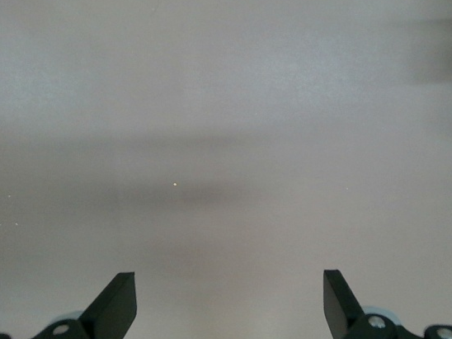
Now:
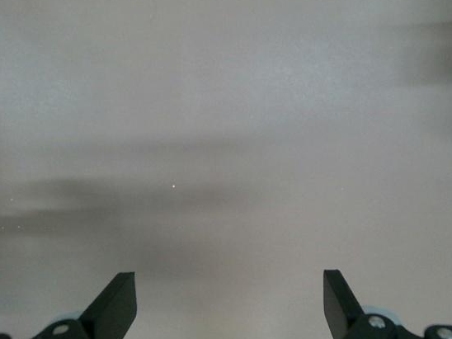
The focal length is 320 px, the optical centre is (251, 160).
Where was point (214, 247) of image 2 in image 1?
[216, 247]
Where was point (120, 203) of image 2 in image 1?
[119, 201]
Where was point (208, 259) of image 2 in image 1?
[209, 258]
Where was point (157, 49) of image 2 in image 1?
[159, 43]
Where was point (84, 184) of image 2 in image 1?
[83, 181]
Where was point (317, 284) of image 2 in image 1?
[318, 284]
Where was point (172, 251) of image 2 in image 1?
[173, 250]
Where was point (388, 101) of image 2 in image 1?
[396, 99]
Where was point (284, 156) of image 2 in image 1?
[288, 154]
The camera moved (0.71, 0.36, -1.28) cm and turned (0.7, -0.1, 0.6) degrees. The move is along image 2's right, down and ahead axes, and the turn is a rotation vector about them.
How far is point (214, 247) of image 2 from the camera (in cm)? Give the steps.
In image 1: (216, 247)
Lens distortion: small
Corrected for the turn = (216, 247) rotated by (-0.7, 0.1, -0.6) degrees = (217, 252)
Parallax in y = 252 - 247 = 5 px, too small to triangulate
Estimated depth ≈ 61.6 cm
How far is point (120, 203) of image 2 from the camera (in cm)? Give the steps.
In image 1: (119, 201)
Lens distortion: small
Corrected for the turn = (119, 201) rotated by (-0.7, 0.1, -0.6) degrees = (120, 206)
Parallax in y = 206 - 203 = 3 px, too small to triangulate
Estimated depth ≈ 60.3 cm
